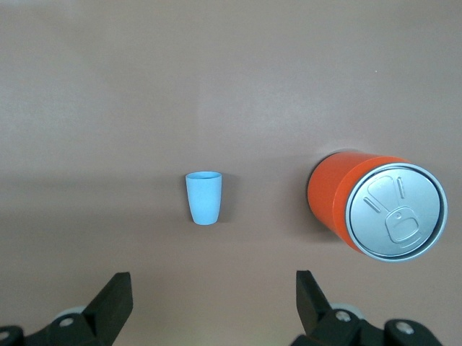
| TCP approach distance the cup at (203, 184) (cm) | 42.1 |
| the cup at (203, 184) lateral position vs fingertips (cm; count left as positive) | +4.7 |
